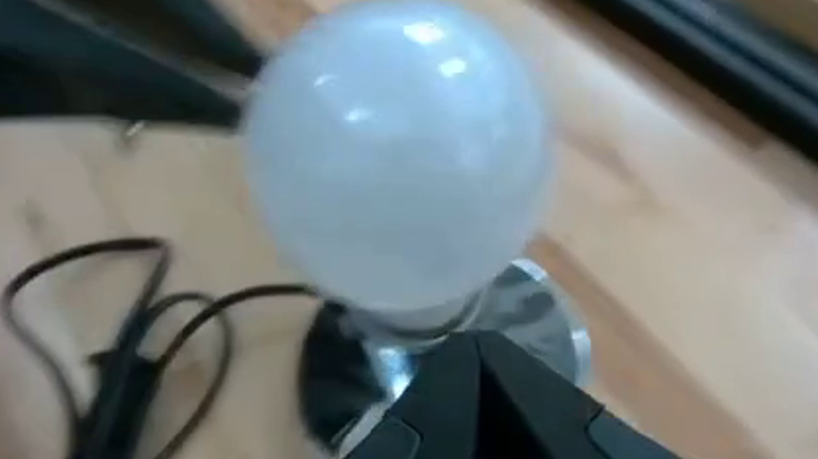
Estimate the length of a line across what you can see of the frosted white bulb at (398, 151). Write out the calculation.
Physical size ~ 5.9 cm
Endpoints: (334, 13), (466, 295)
Size in pixels = sqrt((466 - 334)**2 + (295 - 13)**2) = 311 px
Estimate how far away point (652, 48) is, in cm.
30.0
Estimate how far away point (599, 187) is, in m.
0.27
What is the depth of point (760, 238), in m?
0.24
